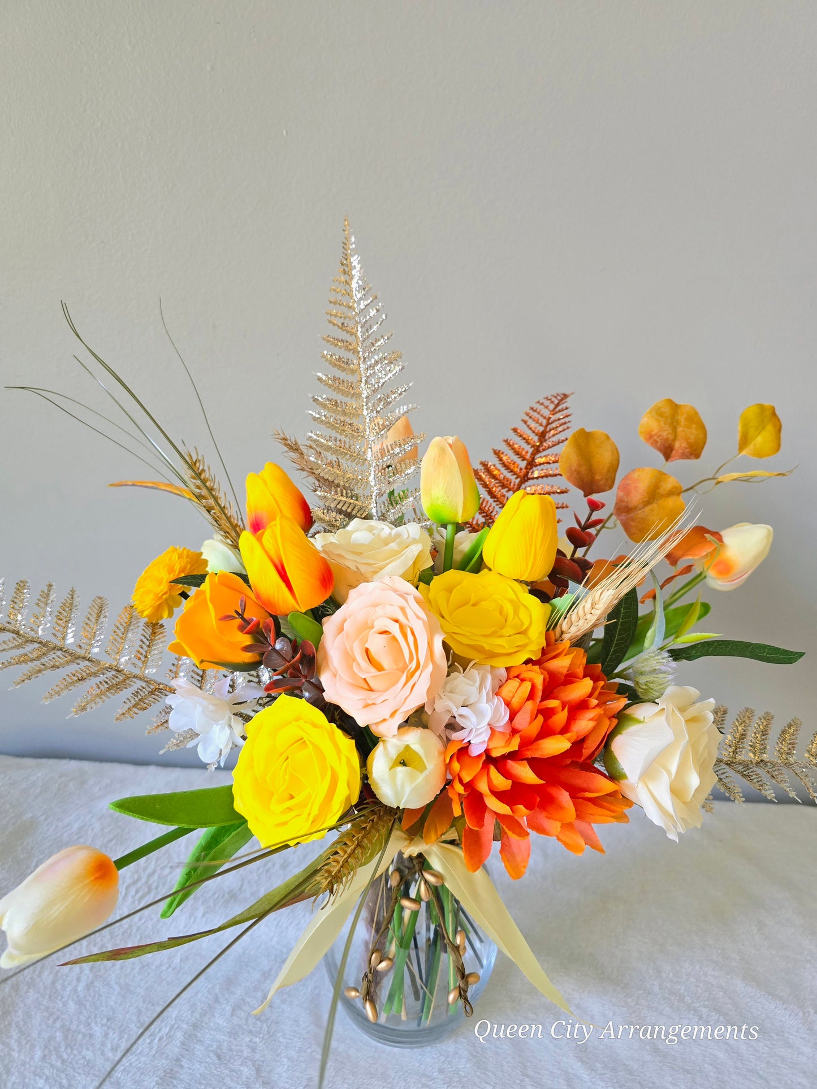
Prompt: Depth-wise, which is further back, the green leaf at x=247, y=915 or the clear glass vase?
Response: the clear glass vase

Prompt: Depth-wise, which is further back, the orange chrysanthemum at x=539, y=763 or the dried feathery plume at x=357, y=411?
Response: the dried feathery plume

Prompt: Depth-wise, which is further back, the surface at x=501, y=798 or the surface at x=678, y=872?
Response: the surface at x=678, y=872

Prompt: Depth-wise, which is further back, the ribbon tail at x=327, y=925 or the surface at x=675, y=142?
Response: the surface at x=675, y=142

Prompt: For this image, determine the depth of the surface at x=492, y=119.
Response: 72.5cm

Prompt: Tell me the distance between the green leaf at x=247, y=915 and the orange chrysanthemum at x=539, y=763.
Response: 17.5cm

